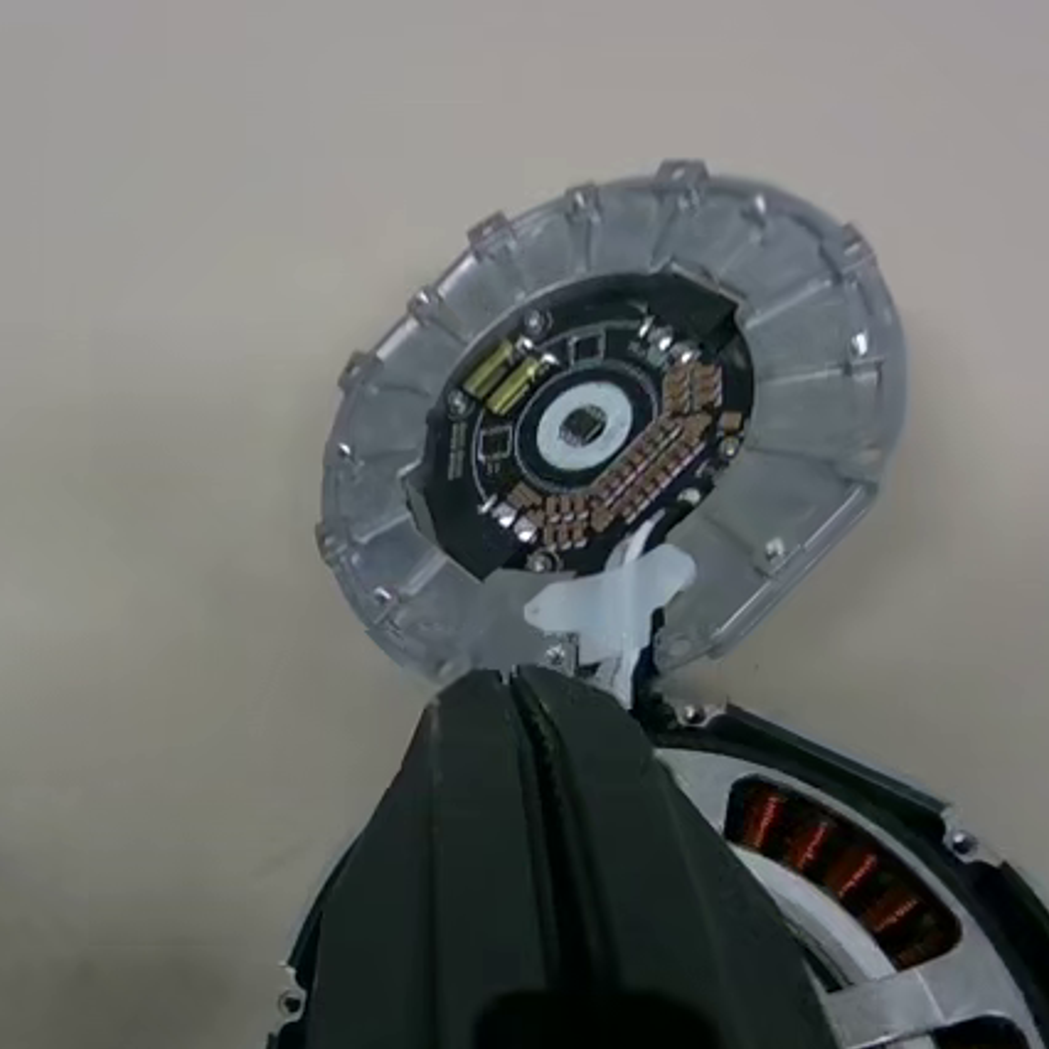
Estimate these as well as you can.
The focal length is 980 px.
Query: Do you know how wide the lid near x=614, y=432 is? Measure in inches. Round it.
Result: about 3 inches
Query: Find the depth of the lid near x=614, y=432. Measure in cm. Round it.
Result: about 13 centimetres
